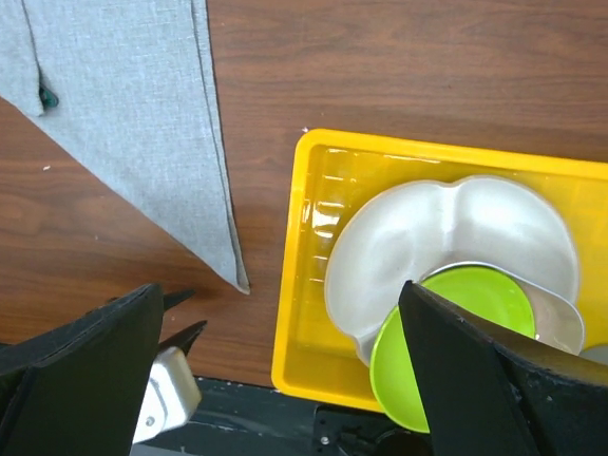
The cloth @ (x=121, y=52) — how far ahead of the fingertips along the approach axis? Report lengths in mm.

Close to 300 millimeters.

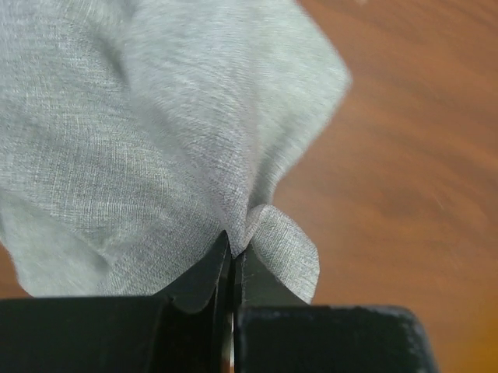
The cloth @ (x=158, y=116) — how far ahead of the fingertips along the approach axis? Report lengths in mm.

Close to 49 millimeters.

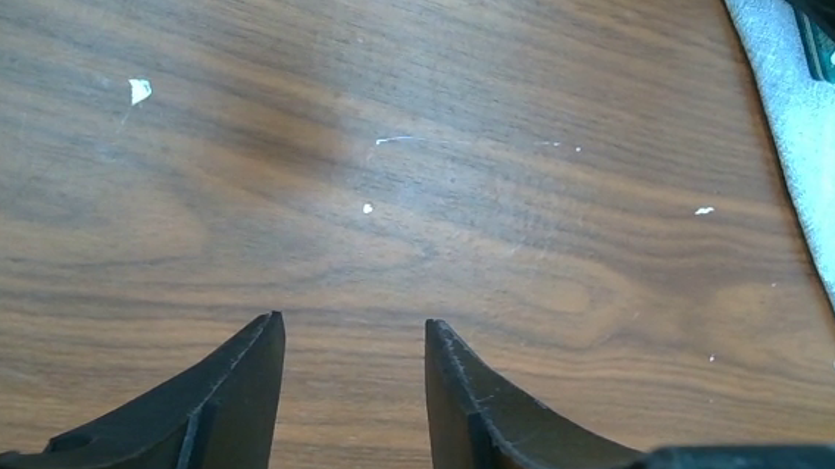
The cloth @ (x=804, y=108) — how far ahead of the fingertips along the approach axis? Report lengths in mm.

Close to 115 millimeters.

